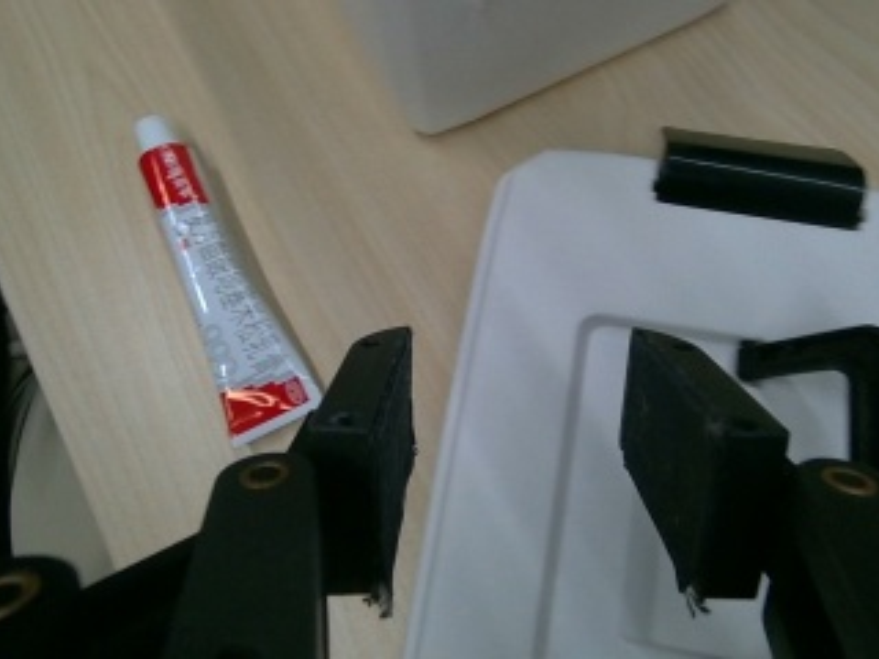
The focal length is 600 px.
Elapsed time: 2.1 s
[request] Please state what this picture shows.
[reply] The picture shows a robotic gripper's view of a tabletop holding a squeezable tube and a white plastic panel with black parts on it.
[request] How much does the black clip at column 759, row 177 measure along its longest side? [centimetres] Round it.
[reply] 7cm
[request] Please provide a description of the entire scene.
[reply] Two black gripper fingers extend into view above a light-coloured tabletop. A tube with a pale cap lies to the left, while a white plastic panel with black pieces on it occupies the right side. Part of a pale, smooth-sided object is visible at the top.
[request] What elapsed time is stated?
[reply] 2.1 s
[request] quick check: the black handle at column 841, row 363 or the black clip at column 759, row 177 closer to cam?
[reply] the black handle
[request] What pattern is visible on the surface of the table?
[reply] A light wood grain.
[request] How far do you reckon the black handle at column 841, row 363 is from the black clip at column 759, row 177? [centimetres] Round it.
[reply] 8cm
